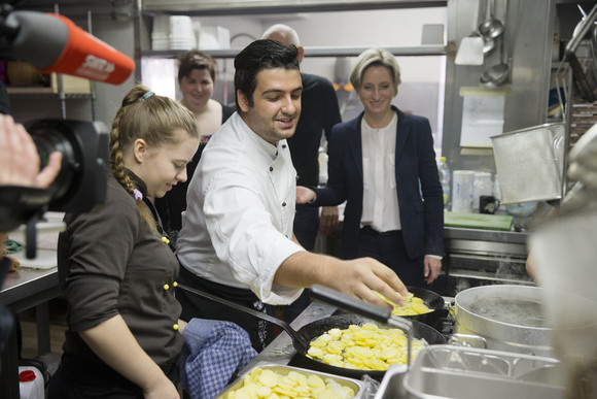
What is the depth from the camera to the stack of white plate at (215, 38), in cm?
393.8
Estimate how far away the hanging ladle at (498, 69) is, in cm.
345.5
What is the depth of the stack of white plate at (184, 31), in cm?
390.6
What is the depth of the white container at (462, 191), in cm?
348.6
